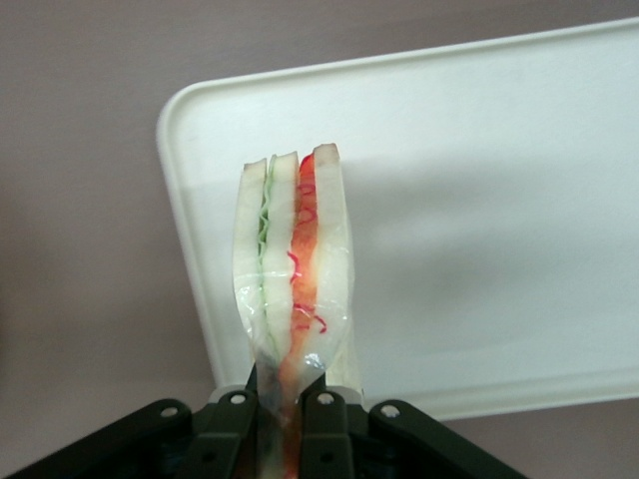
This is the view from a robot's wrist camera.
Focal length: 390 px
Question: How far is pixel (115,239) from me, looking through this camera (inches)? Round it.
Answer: I'd say 11 in.

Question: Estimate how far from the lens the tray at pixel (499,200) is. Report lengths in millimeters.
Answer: Looks like 262 mm.

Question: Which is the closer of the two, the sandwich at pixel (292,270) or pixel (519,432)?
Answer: The sandwich at pixel (292,270) is closer.

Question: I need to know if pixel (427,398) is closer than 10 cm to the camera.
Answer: no

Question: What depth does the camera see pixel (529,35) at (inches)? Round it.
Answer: Pixel (529,35) sits about 9 in away.

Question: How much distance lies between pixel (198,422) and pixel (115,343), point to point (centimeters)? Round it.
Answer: The distance is about 22 cm.

